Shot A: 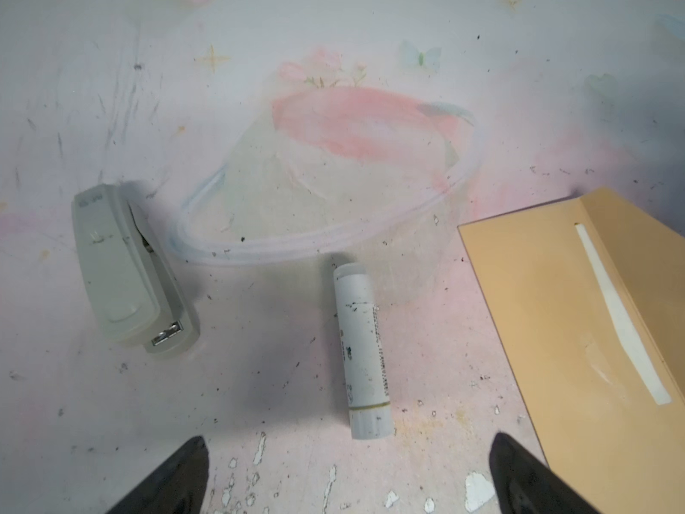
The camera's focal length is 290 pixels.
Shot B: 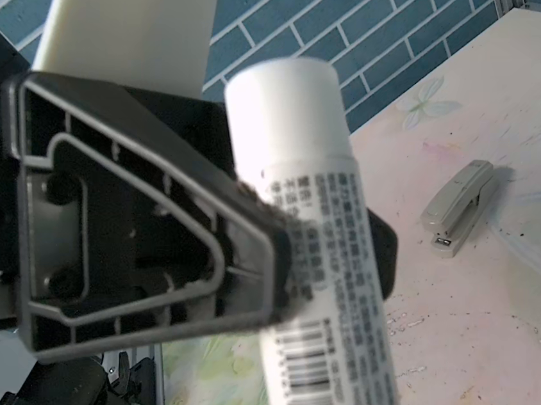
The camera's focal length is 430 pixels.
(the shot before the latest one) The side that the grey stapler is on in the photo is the left.
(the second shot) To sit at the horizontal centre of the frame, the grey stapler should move left.
